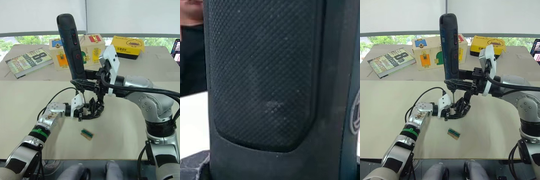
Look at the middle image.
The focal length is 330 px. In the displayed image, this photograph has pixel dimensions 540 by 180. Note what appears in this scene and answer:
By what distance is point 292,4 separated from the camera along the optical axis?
60mm

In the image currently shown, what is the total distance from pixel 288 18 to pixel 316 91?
14mm

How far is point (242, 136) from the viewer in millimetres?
68

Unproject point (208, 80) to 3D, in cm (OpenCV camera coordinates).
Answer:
(-1.3, -0.2, 7.3)

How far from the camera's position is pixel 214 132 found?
73 mm

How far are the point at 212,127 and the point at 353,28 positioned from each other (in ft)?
0.118

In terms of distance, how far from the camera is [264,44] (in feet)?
0.205

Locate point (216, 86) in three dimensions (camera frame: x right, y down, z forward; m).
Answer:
(-0.011, -0.001, 0.069)

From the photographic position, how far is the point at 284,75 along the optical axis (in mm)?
62

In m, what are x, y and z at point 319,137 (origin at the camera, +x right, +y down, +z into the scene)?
(0.010, 0.009, 0.065)

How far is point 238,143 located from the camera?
0.069 m

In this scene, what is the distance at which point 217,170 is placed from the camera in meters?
0.074

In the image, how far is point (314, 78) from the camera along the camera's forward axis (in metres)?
0.062

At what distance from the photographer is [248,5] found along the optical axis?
0.062m
